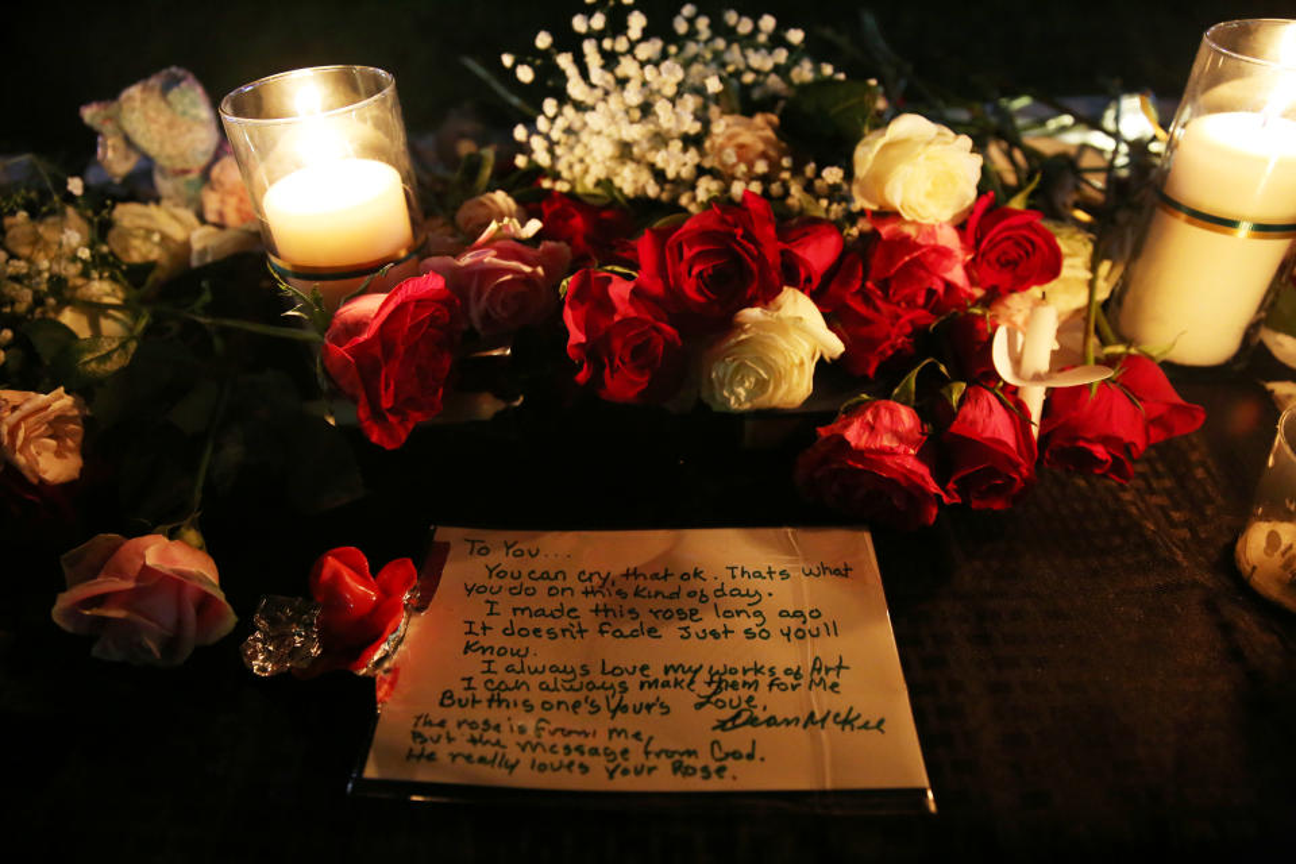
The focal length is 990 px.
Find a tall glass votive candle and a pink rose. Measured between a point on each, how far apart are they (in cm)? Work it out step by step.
Tall glass votive candle: at (328, 177), depth ~ 44.0 cm
Pink rose: at (142, 598), depth ~ 35.8 cm
Gap in the image plane ~ 17.9 cm
Depth gap = 44.0 - 35.8 = 8.2 cm
Distance = sqrt(gap in the image plane**2 + depth gap**2) = sqrt(17.9**2 + 8.2**2) = 19.7 cm
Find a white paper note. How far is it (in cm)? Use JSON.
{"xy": [650, 666], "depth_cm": 36.9}
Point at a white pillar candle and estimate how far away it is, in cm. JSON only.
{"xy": [339, 215], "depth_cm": 41.9}
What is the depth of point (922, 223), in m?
0.41
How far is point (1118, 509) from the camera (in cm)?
42.7
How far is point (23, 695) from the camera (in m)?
0.37
